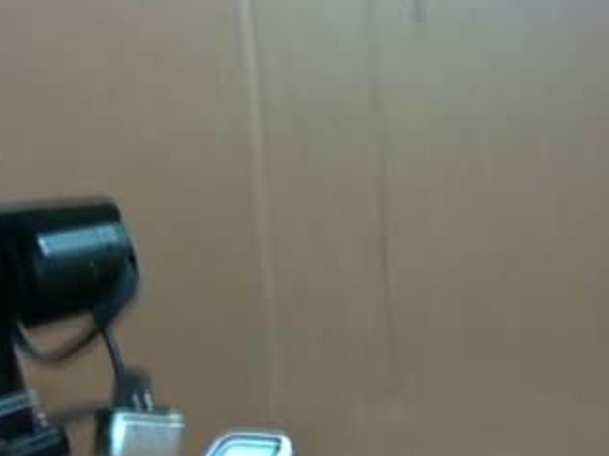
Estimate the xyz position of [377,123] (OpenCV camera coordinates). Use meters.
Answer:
(0.076, -0.109, 0.644)

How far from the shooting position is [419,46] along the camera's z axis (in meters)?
0.63

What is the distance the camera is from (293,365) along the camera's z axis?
68.7cm

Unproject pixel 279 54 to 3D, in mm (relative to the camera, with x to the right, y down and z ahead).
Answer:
(-26, -190, 684)

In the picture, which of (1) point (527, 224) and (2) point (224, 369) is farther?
(2) point (224, 369)

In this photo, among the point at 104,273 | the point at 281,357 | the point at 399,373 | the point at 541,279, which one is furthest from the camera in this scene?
the point at 281,357

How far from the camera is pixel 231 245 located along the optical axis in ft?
2.34

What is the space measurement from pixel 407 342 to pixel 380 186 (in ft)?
0.54

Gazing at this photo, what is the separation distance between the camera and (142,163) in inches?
29.72

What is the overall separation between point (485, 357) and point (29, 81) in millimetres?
659

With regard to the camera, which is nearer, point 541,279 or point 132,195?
point 541,279

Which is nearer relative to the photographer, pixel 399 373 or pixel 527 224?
pixel 527 224

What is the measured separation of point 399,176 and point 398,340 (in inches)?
6.72

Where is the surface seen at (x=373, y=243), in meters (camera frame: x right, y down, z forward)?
(0.073, 0.016, 0.649)

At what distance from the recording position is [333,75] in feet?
2.17

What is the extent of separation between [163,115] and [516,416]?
51.4 centimetres

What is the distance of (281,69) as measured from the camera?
2.242 feet

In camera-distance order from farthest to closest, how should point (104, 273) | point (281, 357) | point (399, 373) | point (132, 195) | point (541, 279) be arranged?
point (132, 195)
point (281, 357)
point (399, 373)
point (541, 279)
point (104, 273)

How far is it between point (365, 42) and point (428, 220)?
19.6 centimetres

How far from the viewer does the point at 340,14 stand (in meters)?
0.66

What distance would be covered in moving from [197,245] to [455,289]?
0.985 feet

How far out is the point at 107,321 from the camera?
1.177ft

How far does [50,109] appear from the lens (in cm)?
80.7
